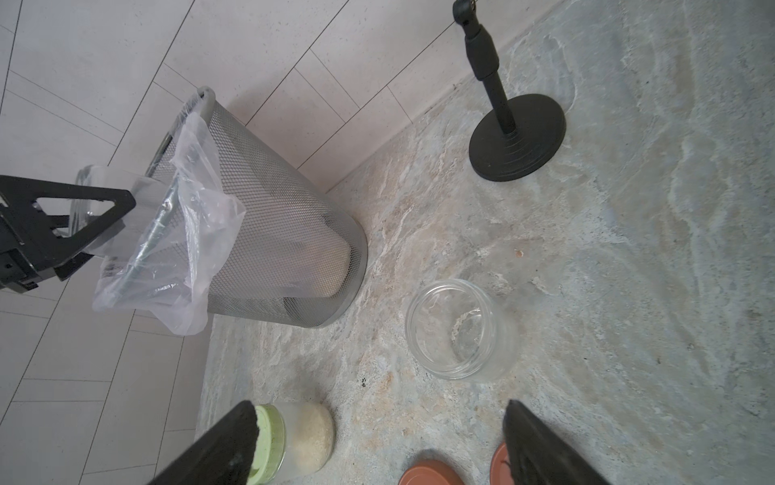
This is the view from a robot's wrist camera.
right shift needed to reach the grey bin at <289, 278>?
no
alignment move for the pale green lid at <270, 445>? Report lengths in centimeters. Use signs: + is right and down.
[-12, +23]
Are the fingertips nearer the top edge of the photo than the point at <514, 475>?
yes
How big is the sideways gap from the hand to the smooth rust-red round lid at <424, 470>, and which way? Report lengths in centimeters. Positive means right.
+5
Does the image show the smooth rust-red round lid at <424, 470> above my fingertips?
no
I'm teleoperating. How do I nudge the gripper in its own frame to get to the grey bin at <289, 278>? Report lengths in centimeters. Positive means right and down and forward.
[-12, +11, +26]
